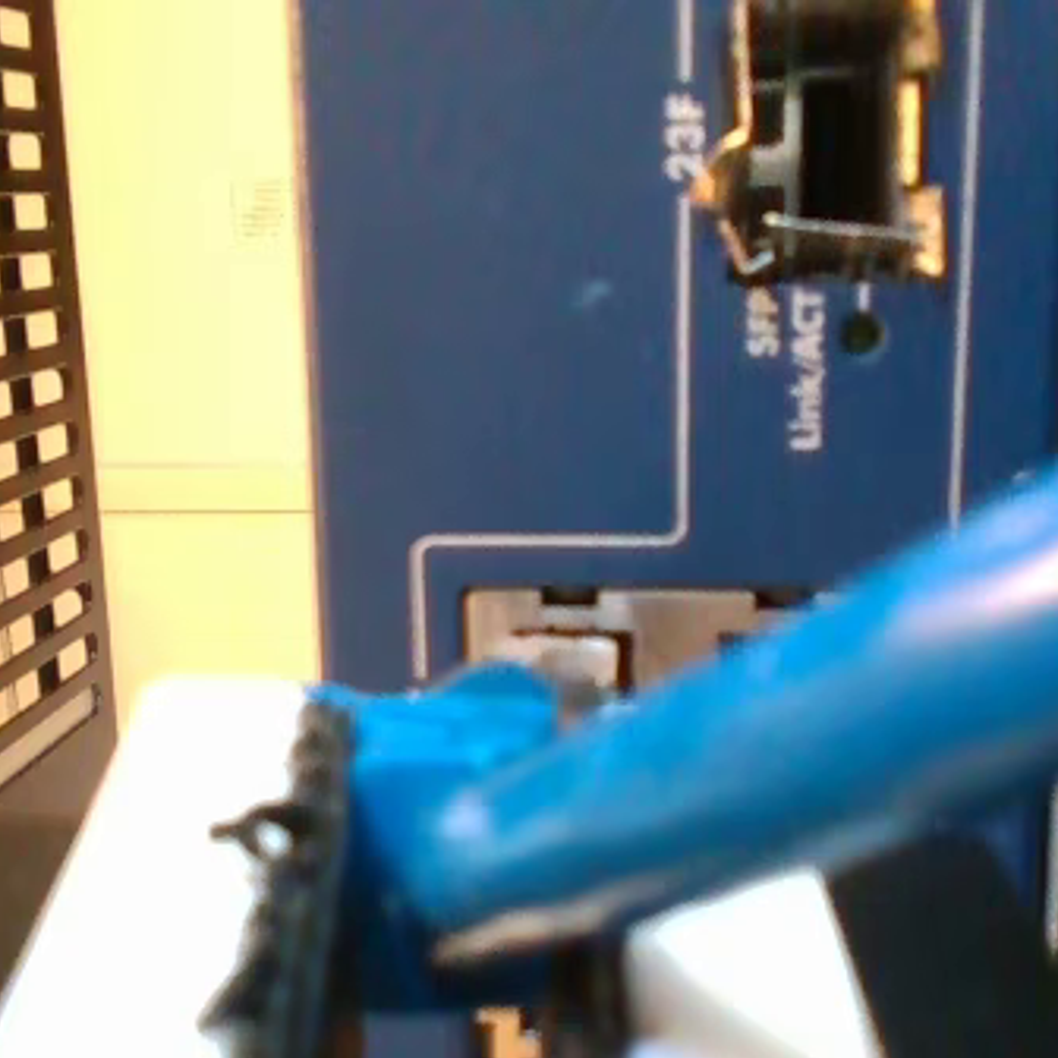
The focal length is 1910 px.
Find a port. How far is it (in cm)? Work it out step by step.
Position in the image: (813, 187)
Endpoints: (718, 142), (919, 138)
Size in the image = √((919 − 718)² + (142 − 138)²) = 201 px
Physical size ≈ 1.1 cm
Depth = focal length × physical size / size in the image = 1910 × 1.1 / 201 = 10.5 cm
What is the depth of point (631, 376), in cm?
11.5
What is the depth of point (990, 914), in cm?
8.9
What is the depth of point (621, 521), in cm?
11.7
